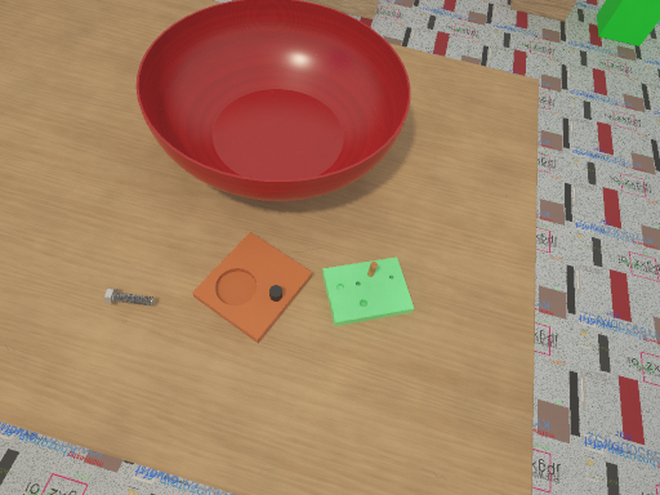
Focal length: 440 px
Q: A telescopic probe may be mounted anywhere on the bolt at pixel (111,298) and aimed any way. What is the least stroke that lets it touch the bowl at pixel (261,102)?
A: 10.4 centimeters
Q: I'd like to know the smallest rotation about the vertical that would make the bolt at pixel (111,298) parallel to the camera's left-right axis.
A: 6 degrees
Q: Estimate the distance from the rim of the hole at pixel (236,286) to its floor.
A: 0.6 centimeters
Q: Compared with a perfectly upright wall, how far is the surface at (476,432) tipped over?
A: 90 degrees
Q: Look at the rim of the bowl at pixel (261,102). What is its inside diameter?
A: 24.5 centimeters
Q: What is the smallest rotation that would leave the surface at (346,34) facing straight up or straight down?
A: 78 degrees
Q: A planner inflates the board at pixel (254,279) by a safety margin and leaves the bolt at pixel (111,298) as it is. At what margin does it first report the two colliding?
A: 3.0 centimeters
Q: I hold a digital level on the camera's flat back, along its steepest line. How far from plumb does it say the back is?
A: 59 degrees
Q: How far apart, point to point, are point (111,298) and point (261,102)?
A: 26.3 centimeters
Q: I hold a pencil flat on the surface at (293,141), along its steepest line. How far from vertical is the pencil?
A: 90 degrees
